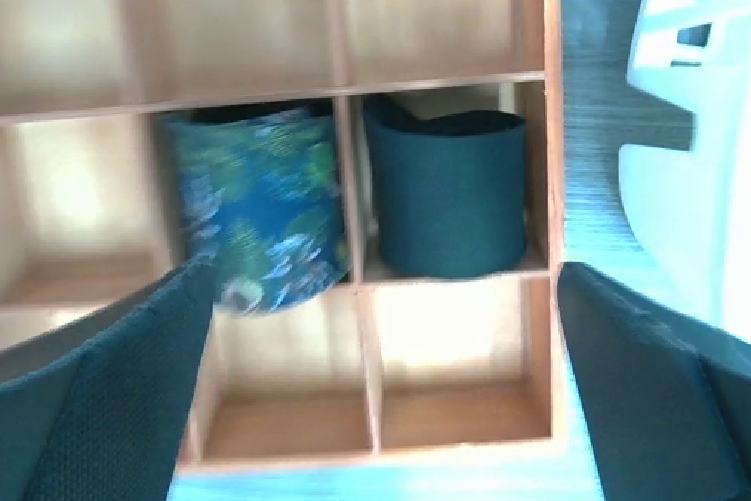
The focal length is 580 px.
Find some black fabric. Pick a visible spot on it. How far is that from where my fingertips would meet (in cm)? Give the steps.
Where the fingertips would meet: pixel (392, 268), depth ≈ 14.9 cm
Black fabric: pixel (449, 175), depth ≈ 22.2 cm
Forward = object depth - fingertip depth = 22.2 - 14.9 = 7.3 cm
Right of the fingertips ≈ 2.0 cm
Down from the fingertips ≈ -2.6 cm
Total distance = √(forward² + right² + down²) = √(7.3² + 2.0² + (-2.6)²) = 8.0 cm
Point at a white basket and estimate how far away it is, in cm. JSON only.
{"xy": [745, 217], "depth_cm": 13.0}
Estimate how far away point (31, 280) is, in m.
0.283
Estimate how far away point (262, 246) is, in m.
0.218
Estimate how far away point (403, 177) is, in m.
0.228
